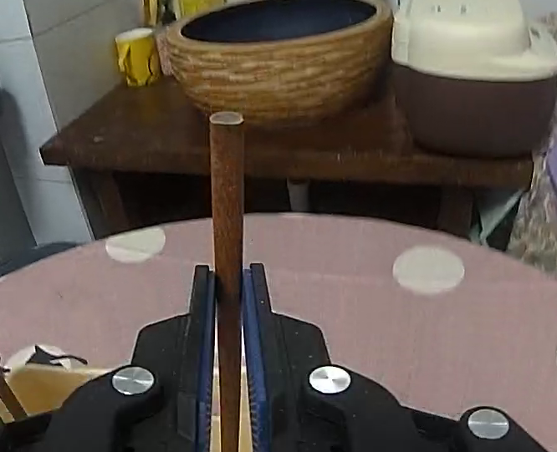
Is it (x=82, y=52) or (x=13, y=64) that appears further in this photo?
(x=82, y=52)

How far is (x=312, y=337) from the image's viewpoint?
9.6cm

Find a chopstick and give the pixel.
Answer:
(227,322)

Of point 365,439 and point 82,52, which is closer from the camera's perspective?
point 365,439

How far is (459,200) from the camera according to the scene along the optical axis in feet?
2.359

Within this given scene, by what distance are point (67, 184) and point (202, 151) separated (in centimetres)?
36.6

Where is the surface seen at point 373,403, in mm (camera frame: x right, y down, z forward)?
(15, 27, 74)

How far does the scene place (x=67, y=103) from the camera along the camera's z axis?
2.942 ft

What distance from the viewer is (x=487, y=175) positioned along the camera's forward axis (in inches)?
25.69

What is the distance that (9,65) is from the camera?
820 millimetres

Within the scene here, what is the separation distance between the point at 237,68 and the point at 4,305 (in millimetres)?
438

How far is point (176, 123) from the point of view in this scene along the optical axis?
84.4cm

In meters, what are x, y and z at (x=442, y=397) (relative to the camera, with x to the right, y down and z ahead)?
(0.129, 0.137, 0.375)

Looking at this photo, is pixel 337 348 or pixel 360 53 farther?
pixel 360 53

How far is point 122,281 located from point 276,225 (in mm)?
181

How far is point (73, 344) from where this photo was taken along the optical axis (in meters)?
0.450

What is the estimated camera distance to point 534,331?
411 mm

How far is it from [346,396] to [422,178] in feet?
2.096
